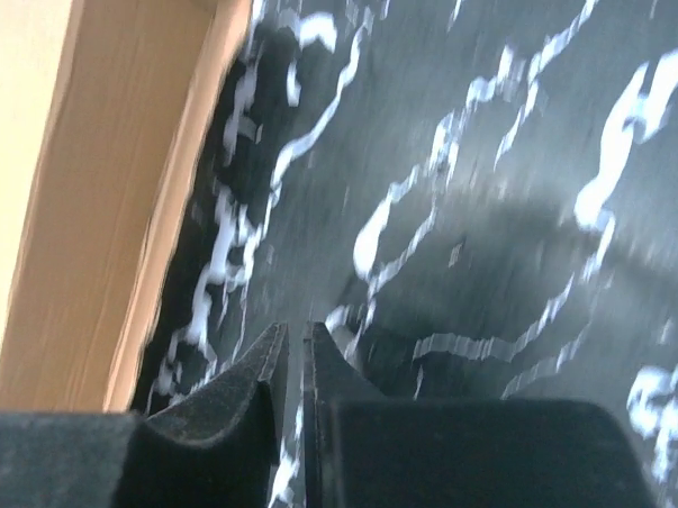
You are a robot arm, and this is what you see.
Query: Determine if the end effector, advanced 0.15 meters along its pointing direction, would still be short of the box @ column 151, row 50.
Result: no
Query: How far across, left or right, is the box @ column 151, row 50 from the jaws?
Result: 0.046 meters to the left
